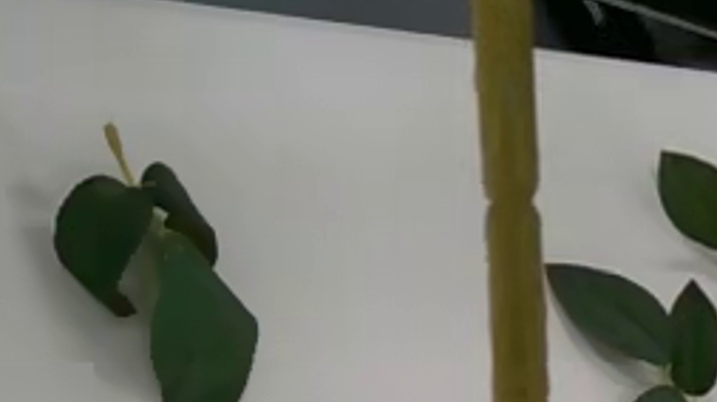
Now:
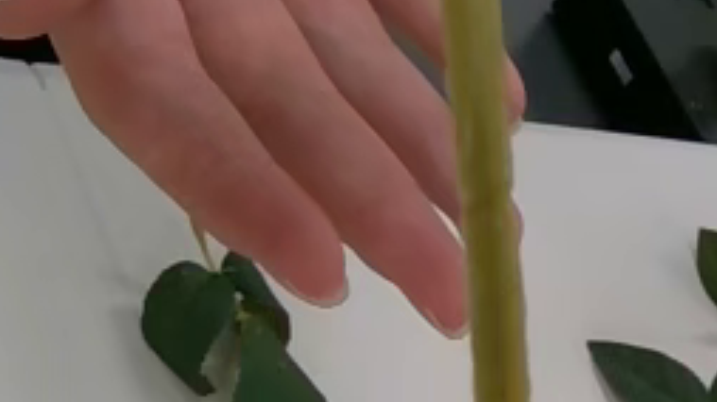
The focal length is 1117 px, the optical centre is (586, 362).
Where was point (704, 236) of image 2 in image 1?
[665, 158]
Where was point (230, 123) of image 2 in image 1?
moved
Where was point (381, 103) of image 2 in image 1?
moved
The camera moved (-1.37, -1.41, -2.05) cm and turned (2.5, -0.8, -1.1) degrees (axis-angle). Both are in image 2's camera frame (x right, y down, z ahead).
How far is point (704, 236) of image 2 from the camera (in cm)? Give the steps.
Match in image 1: (665, 158)
Lens distortion: small
Corrected for the turn = (665, 158) rotated by (-2.5, 0.8, 1.1) degrees = (684, 209)
Parallax in y = 209 - 236 = -27 px
Pixels from centre = 209 - 362 = -153 px
Depth = (focal length * move down - pixels from centre * move ahead) / parallax = (1117 * (-1.41) - (-153) * (-2.05)) / (-27) = (-1574.97 - 313.65) / (-27) = -1888.62 / (-27) = 69.9 cm
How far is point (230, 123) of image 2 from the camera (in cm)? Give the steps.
Match in image 1: it moved, so can't triangulate
Estimated depth ≈ 20.1 cm
